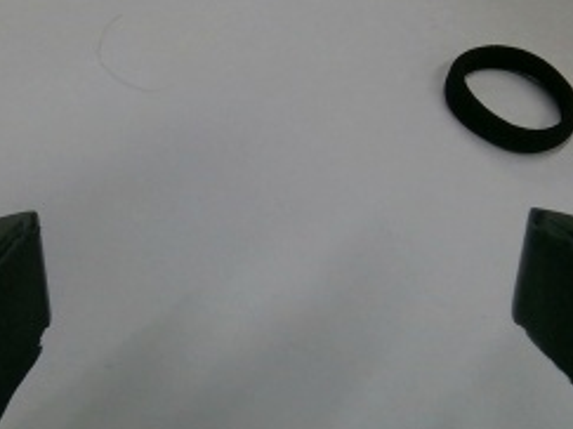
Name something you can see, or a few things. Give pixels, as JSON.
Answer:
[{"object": "ring", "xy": [512, 97]}]

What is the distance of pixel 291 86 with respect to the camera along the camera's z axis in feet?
0.611

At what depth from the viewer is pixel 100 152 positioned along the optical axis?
160 mm

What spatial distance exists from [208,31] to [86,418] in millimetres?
148

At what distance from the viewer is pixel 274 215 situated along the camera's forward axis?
6.01 inches

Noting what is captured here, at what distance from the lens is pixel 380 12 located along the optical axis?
21.7cm

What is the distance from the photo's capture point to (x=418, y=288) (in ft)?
0.473

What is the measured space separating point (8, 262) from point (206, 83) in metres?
0.122

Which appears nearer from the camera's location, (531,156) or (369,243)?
(369,243)

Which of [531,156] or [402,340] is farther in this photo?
[531,156]

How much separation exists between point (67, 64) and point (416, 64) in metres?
0.132

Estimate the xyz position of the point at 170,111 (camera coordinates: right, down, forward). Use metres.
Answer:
(-0.040, -0.035, 0.173)

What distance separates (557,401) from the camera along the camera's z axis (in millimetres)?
131

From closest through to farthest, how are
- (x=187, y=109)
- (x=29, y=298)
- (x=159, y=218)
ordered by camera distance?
(x=29, y=298) < (x=159, y=218) < (x=187, y=109)

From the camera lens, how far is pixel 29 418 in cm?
11.3

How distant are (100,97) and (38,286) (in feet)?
0.348

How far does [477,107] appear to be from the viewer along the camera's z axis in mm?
180

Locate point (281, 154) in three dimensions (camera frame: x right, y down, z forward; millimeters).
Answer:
(-2, -20, 167)
